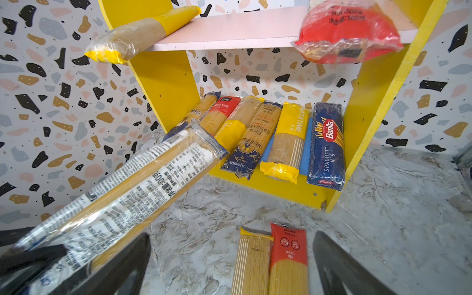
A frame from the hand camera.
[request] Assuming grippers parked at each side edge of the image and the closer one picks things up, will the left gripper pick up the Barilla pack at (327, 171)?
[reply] No
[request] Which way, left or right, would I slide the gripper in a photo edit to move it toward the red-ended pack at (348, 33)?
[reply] Right
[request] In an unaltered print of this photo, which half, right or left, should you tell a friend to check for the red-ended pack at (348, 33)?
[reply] Right
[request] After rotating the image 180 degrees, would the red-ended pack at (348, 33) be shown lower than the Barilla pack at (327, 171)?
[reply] Yes
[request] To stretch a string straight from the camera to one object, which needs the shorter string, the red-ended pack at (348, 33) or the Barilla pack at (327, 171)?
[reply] The red-ended pack
